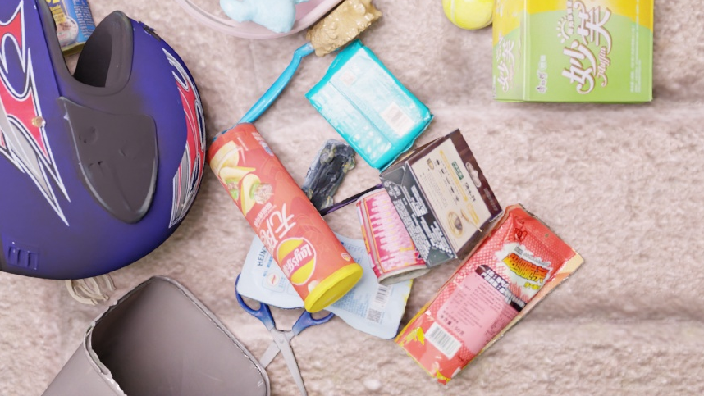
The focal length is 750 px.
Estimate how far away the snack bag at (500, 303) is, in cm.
83.2
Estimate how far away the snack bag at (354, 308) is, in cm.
86.0
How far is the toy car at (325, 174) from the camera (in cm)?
86.1
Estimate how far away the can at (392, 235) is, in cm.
82.9
